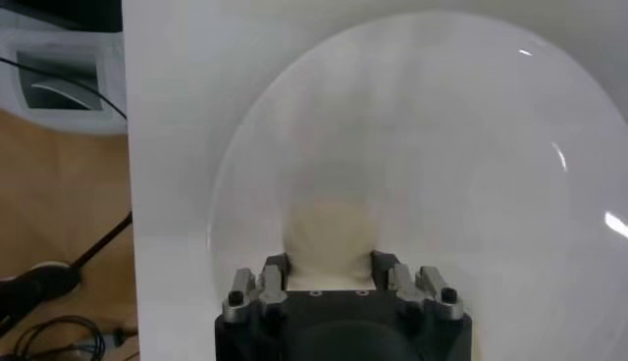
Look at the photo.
Q1. the depth at pixel <481, 255> (mm)? Digits only.
A1. 250

Q2. What's the distance between pixel <128, 291> and pixel <383, 39> (mm)? Digits only.
A2. 1106

Q3. Does pixel <383, 39> sit beyond the 400 mm mark from the camera? Reply YES or NO.
A3. NO

Q4. So which is further, pixel <234, 210> or pixel <51, 262>?
A4. pixel <51, 262>

Q5. which of pixel <216, 109> and pixel <128, 291> does the camera see from farther away
A5. pixel <128, 291>

Q6. What depth would a depth sensor at the camera report for pixel <296, 134> (mm)? Digits only.
A6. 228

Q7. Please determine how far apart pixel <234, 210> and pixel <481, 255> are. Use mm. Digits only.
A7. 190

